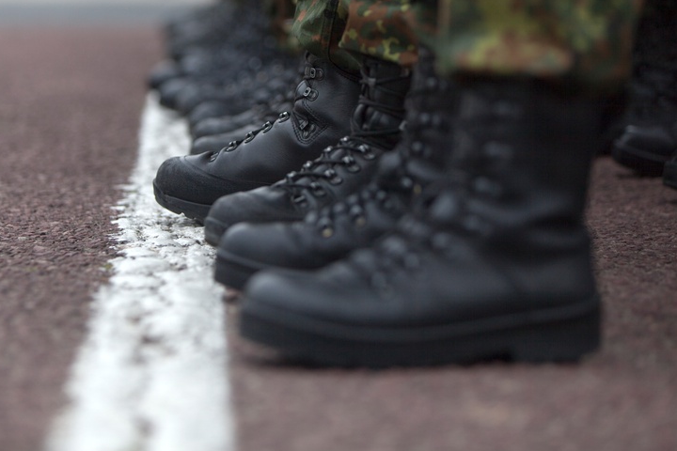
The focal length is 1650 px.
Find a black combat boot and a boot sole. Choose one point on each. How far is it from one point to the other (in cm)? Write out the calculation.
Black combat boot: pixel (463, 254), depth: about 136.0 cm
Boot sole: pixel (428, 342), depth: about 134.9 cm
Difference across the image: about 7.7 cm
Depth difference = 136.0 - 134.9 = 1.1 cm
Straight-line distance = sqrt(difference across the image^2 + depth difference^2) = sqrt(7.7^2 + 1.1^2) = 7.8 cm
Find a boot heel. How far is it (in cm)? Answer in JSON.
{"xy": [558, 339], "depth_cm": 136.1}
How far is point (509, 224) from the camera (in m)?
1.351
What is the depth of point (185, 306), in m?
1.493
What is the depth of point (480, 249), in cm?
136.2
